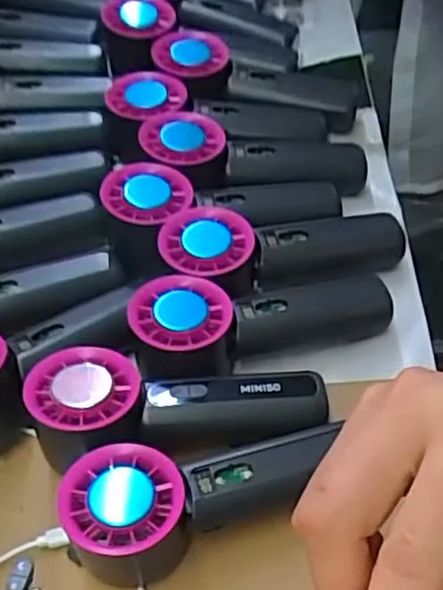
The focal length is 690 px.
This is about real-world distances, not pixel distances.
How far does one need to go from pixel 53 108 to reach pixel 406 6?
0.415 metres

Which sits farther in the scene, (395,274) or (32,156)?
(32,156)

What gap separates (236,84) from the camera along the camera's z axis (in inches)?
22.17

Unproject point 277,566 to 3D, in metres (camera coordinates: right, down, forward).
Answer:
(0.028, 0.139, 0.337)

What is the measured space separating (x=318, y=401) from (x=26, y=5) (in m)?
0.461

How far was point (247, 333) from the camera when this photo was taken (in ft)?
1.343

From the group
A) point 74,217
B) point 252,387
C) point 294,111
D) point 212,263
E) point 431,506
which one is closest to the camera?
point 431,506

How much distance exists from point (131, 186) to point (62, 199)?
0.207ft

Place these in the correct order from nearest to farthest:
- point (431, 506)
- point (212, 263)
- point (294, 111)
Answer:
point (431, 506) < point (212, 263) < point (294, 111)

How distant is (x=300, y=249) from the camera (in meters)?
0.448

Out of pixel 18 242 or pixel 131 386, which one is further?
pixel 18 242

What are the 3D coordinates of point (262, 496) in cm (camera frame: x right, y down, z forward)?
(2.0, 10.0, 33.1)

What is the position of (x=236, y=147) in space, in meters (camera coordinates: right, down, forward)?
(0.013, -0.099, 0.509)

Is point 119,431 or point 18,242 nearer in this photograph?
point 119,431

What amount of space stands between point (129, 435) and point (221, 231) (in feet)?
0.454

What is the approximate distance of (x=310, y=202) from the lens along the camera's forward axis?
480 millimetres

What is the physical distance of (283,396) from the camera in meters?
0.370

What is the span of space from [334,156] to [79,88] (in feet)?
0.697

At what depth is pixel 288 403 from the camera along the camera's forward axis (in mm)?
372

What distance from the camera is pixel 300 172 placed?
0.498 meters

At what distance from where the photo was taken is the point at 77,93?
1.932 feet

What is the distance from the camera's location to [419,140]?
2.844 feet

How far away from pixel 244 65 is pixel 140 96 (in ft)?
0.312
